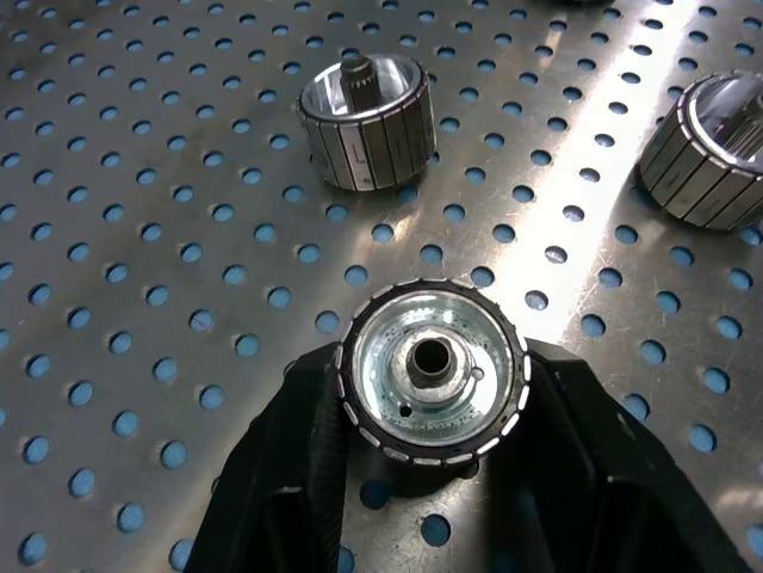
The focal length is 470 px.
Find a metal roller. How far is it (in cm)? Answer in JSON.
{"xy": [364, 110], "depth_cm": 12.2}
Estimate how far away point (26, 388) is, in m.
0.120
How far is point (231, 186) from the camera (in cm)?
14.4
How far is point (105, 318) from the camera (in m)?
0.127
